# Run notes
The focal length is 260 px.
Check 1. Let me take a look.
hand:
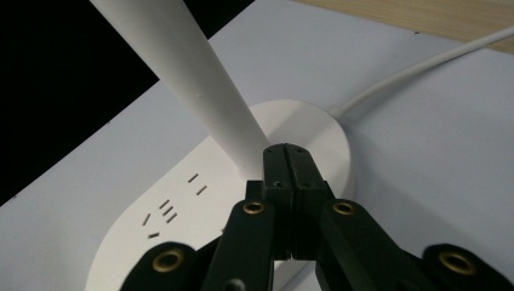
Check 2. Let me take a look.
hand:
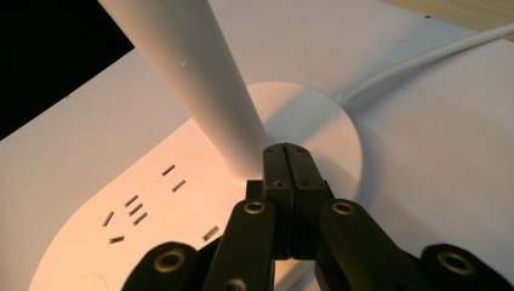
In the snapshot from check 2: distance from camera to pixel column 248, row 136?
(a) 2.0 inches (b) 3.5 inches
(b)
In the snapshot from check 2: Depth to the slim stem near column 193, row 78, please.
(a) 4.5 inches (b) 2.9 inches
(b)
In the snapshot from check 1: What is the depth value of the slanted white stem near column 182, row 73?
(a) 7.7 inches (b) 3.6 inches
(b)
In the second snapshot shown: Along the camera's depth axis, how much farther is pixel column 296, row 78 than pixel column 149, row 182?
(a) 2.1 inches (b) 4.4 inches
(a)
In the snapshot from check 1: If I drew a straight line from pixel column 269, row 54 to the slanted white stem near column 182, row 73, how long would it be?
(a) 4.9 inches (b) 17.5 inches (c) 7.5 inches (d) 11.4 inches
(c)
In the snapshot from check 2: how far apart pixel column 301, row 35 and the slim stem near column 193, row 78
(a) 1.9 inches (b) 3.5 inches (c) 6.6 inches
(c)
